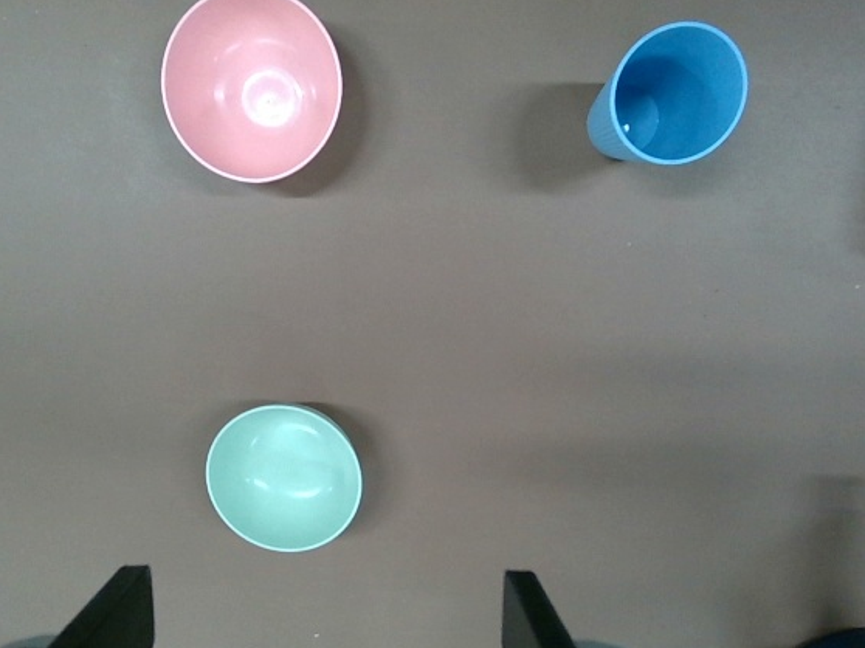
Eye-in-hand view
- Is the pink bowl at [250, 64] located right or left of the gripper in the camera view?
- Left
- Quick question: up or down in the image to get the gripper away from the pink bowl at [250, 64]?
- Down
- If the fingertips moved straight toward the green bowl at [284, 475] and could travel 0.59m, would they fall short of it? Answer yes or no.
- No
